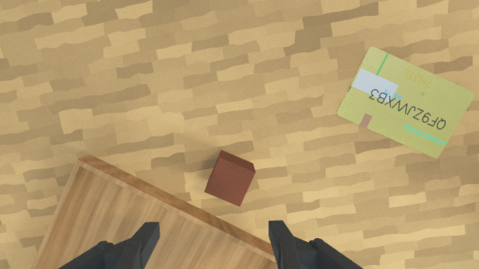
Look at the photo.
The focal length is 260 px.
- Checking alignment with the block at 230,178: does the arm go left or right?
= right
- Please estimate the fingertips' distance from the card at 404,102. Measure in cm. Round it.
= 17
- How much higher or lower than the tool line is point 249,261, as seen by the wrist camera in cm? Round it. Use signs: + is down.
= +5
